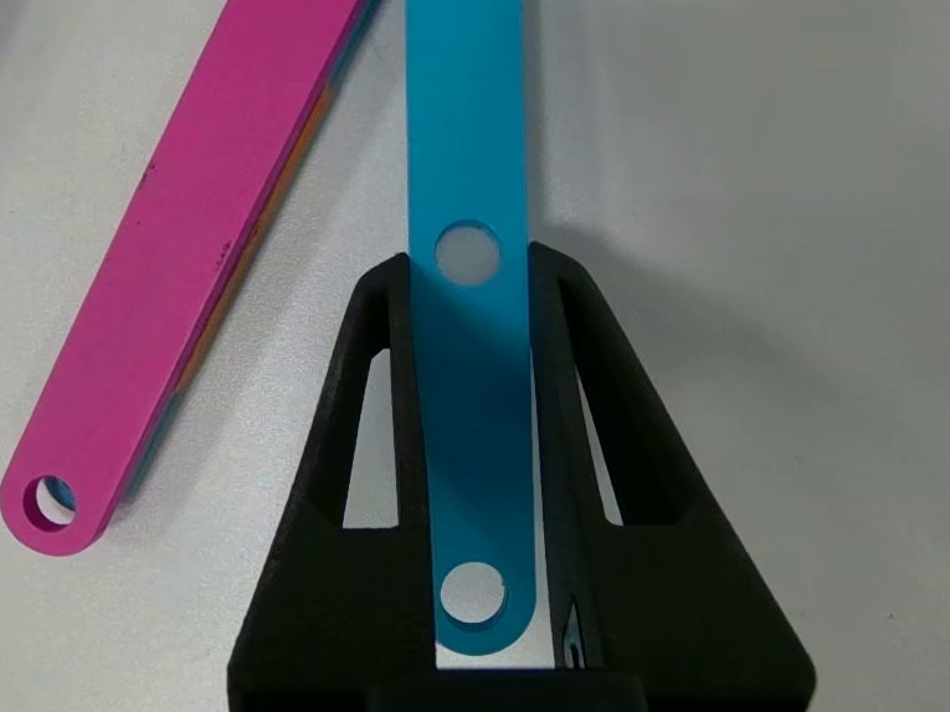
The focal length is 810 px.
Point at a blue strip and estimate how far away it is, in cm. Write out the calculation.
Position in the image: (470, 231)
Endpoints: (412, 267), (525, 264)
Size in the image = √((525 - 412)² + (267 - 264)²) = 113 px
Physical size ≈ 1.7 cm
Distance from the camera = focal length × physical size / size in the image = 810 × 1.7 / 113 = 12.2 cm
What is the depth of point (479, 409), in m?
0.122
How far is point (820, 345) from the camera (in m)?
0.129
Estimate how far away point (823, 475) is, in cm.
13.0
